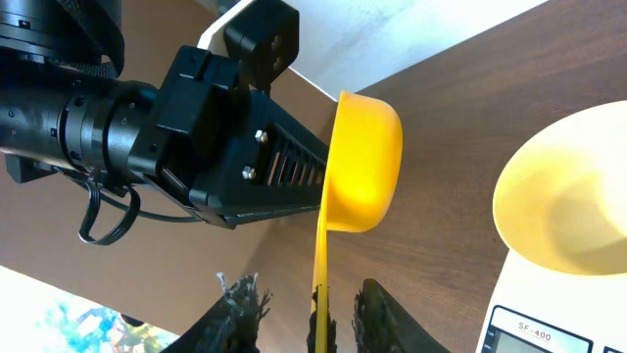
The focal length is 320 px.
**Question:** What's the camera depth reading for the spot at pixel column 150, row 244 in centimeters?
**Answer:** 80.9 cm

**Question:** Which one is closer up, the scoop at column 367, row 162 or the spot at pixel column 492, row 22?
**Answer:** The scoop at column 367, row 162

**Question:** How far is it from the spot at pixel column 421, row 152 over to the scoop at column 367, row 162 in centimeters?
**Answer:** 40.7 cm

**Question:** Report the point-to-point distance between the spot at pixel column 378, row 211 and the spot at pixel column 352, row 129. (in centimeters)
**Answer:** 3.6 cm

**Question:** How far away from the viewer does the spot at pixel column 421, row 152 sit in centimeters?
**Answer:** 50.2 cm

